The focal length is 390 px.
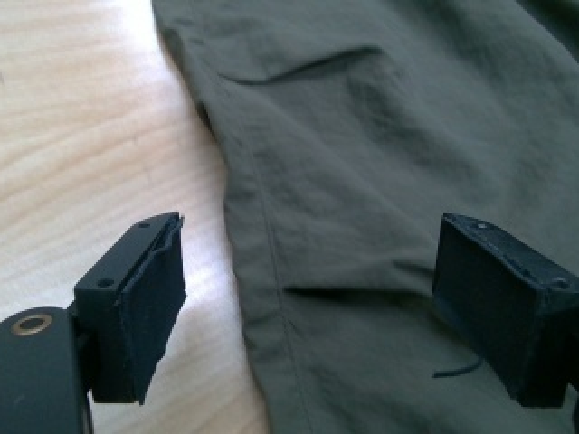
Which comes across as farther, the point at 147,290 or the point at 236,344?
the point at 236,344

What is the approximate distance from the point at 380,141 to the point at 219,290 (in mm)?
90

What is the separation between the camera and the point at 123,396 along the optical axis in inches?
2.62

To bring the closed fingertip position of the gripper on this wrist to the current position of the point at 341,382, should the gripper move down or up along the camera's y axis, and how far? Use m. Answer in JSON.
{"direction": "down", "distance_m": 0.043}

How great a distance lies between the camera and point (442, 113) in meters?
0.176

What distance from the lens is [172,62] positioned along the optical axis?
0.178 meters

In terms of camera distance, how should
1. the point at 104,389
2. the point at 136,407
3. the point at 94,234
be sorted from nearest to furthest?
the point at 104,389, the point at 136,407, the point at 94,234

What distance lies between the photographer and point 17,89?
0.520 feet

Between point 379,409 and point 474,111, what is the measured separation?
0.445 feet

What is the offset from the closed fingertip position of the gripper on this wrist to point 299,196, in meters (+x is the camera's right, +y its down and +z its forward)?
(-0.002, -0.015, 0.026)

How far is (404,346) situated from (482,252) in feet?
0.161

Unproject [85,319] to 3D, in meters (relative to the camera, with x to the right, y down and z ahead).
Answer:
(-0.034, 0.017, 0.064)

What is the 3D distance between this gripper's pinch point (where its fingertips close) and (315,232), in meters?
0.021

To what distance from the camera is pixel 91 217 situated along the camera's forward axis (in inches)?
5.42

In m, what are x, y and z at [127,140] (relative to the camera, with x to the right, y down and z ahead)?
(-0.065, -0.031, 0.155)

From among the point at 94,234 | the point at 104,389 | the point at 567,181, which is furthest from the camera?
the point at 567,181

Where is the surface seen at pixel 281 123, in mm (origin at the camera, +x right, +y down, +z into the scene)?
(-3, -37, 154)

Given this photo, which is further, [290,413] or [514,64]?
[514,64]

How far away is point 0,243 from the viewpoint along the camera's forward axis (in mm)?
129

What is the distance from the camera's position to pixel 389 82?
6.70 inches

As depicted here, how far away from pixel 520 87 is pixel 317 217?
122 mm

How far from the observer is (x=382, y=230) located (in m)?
0.130

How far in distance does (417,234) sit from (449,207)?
0.049 metres

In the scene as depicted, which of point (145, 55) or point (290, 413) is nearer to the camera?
point (290, 413)

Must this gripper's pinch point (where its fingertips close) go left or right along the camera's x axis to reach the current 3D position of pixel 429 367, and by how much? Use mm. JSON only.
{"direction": "right", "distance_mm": 33}

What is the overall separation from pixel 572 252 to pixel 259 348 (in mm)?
124

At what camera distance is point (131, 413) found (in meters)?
0.113
